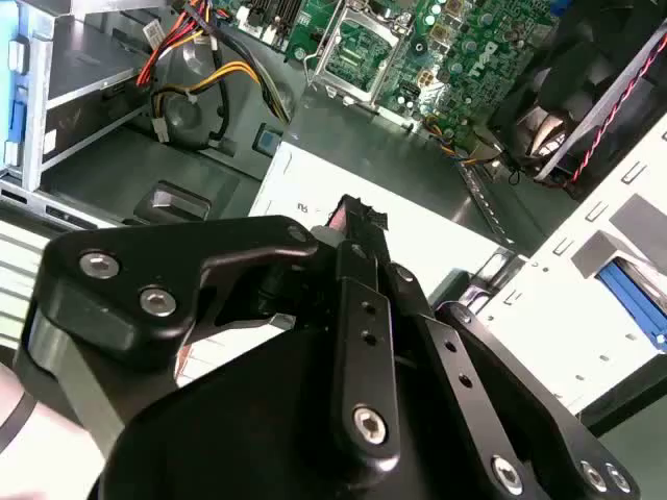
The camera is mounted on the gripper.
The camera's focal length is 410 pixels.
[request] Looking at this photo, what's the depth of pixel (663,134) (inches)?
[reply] 6.8 in
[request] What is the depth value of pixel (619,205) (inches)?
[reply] 7.5 in
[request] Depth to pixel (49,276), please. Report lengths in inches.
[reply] 2.6 in
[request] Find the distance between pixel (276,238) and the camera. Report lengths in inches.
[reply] 4.2 in
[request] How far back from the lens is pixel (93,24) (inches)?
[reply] 11.8 in
